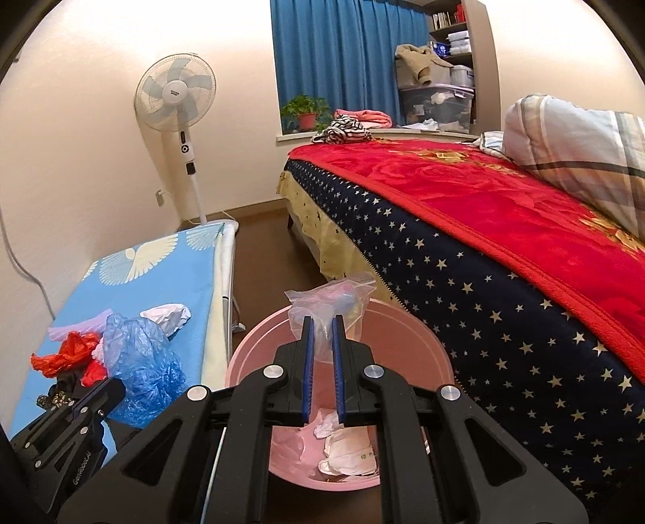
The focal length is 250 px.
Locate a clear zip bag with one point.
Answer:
(331, 300)

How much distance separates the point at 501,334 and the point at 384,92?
2547mm

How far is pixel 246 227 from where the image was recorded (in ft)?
4.914

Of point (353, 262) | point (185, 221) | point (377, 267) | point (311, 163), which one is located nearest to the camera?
point (377, 267)

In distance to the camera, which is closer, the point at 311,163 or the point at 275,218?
the point at 311,163

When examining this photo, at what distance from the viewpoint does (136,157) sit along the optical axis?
0.859 metres

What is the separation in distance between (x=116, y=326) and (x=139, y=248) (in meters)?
0.493

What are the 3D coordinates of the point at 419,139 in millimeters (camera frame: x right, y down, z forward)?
(766, -981, 1652)

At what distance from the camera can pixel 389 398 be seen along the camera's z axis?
0.064 metres

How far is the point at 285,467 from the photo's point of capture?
0.171m

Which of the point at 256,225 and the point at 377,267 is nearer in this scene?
the point at 377,267

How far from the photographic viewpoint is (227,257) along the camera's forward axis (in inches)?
17.93

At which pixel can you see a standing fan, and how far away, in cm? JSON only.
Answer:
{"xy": [177, 96], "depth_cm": 83.8}

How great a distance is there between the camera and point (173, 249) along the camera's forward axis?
0.512 m

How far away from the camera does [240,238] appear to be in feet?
4.480

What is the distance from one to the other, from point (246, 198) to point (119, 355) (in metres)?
1.542

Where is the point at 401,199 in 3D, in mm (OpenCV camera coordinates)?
(106, -87, 311)

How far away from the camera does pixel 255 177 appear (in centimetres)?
150.8

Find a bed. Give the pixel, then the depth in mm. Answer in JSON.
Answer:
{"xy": [483, 282], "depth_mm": 182}

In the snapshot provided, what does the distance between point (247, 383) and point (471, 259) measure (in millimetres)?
211
